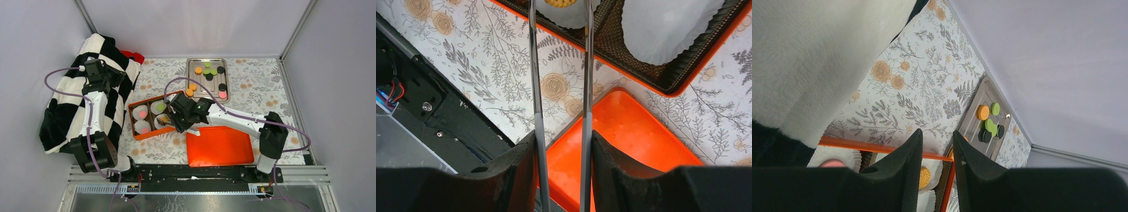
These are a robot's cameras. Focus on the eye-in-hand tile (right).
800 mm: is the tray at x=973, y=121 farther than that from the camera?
No.
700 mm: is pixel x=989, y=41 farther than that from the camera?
No.
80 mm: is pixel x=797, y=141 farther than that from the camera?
Yes.
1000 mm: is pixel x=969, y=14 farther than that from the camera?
No.
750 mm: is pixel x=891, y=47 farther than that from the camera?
No.
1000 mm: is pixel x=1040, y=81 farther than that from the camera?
No.
